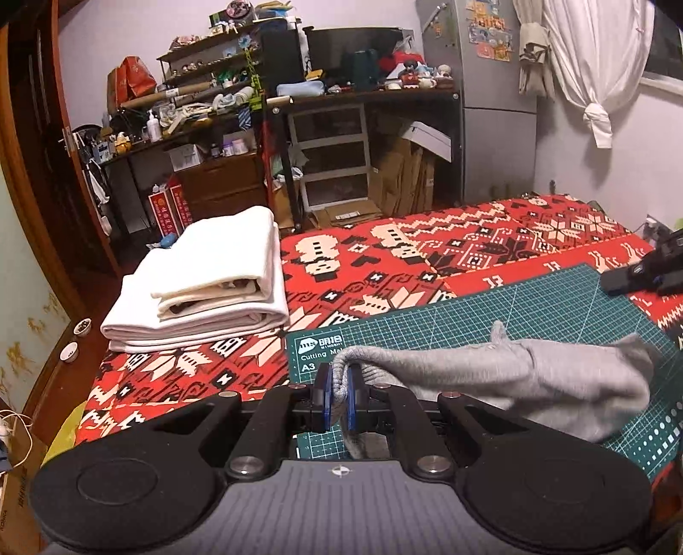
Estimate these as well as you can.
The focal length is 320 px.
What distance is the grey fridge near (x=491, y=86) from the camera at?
1291 millimetres
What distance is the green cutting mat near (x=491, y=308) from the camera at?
347 millimetres
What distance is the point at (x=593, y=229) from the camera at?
474 millimetres
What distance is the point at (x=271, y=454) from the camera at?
67 millimetres
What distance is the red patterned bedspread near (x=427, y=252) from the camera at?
469 millimetres
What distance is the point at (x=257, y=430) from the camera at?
76 millimetres
